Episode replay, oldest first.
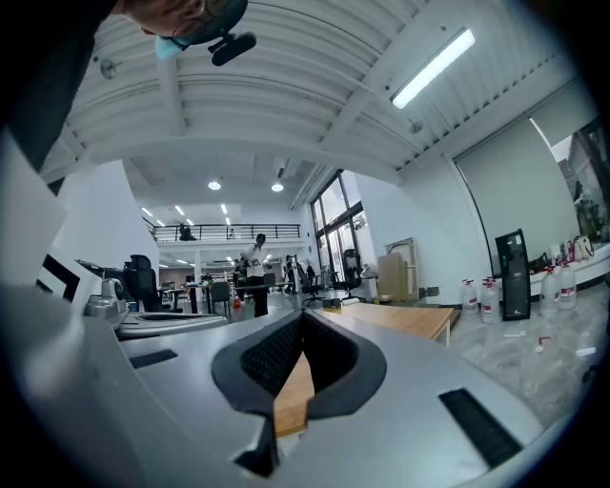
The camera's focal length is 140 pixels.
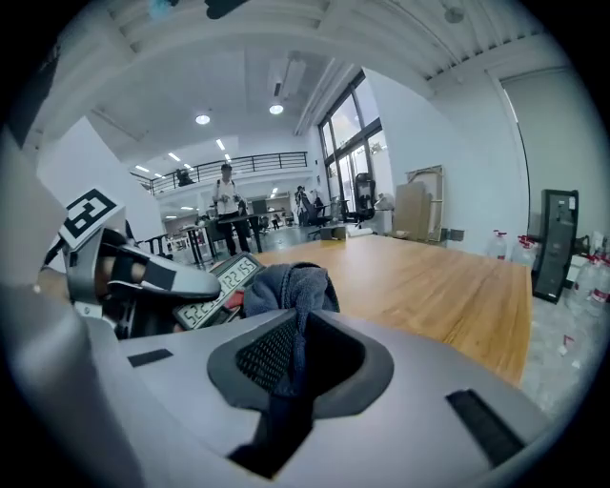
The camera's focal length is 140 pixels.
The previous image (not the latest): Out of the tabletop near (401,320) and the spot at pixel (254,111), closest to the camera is the tabletop near (401,320).
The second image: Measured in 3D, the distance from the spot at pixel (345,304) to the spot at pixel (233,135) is 731 centimetres.
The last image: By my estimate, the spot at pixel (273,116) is 483 centimetres from the camera.
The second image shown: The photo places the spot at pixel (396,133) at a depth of 217 centimetres.
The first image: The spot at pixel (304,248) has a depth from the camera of 672 centimetres.
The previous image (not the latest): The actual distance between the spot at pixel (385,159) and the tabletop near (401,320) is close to 277 centimetres.
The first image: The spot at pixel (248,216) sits 659 centimetres from the camera.
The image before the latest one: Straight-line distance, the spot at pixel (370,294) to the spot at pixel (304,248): 423 centimetres.
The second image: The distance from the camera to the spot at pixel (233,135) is 499 centimetres.
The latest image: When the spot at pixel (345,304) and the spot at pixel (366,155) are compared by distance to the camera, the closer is the spot at pixel (345,304).
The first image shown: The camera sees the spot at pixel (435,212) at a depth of 208 centimetres.
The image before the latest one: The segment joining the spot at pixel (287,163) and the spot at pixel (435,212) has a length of 505 centimetres.
